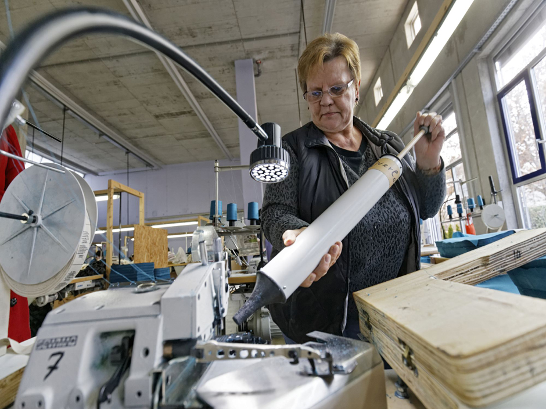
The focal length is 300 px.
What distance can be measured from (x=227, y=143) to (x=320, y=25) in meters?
4.38

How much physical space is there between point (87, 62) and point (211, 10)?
86.6 inches

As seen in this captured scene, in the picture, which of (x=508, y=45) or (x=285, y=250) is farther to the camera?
(x=508, y=45)

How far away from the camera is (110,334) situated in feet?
1.47

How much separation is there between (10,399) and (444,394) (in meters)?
0.72

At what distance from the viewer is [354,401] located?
44cm

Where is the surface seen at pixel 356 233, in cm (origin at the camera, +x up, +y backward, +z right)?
(-9, -89, 25)

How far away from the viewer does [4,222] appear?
0.91 meters

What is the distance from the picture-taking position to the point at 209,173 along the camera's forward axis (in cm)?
897

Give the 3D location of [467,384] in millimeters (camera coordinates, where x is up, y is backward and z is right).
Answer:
(-170, -283, 184)

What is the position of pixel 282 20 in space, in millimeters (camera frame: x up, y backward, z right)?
(2585, -4199, 126)

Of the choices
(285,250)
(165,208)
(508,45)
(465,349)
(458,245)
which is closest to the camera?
(465,349)

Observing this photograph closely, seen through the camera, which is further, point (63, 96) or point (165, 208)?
point (165, 208)

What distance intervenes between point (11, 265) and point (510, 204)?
12.8 feet

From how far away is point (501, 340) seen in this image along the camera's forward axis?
290 millimetres

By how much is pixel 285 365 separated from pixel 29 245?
33.5 inches

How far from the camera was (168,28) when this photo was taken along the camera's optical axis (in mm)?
4176

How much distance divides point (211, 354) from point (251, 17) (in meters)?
4.60

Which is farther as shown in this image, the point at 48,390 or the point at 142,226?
the point at 142,226

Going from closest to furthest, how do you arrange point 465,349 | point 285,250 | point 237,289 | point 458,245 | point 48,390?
point 465,349, point 48,390, point 285,250, point 458,245, point 237,289

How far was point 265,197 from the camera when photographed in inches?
39.0

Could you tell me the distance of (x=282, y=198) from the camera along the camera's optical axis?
3.06 feet

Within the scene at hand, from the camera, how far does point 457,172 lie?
14.0ft
